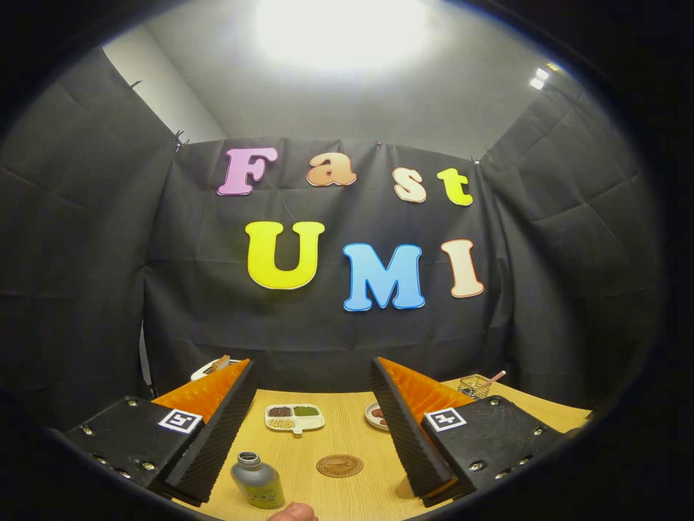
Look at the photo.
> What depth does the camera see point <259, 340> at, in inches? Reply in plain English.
The depth is 30.9 inches.
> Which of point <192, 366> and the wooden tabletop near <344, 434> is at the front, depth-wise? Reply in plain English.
Should be the wooden tabletop near <344, 434>.
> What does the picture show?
A fisheye view of a two-jawed gripper over a wooden table with a bottle and dishes, in front of a black curtain with colourful letters reading "Fast UMI".
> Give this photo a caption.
A gripper reaches over a wooden table beneath colourful "Fast UMI" letters.
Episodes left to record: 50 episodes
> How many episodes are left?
50 episodes
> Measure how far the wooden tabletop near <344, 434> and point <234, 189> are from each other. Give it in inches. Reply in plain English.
Just about 44.7 inches.
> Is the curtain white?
No, it's black.
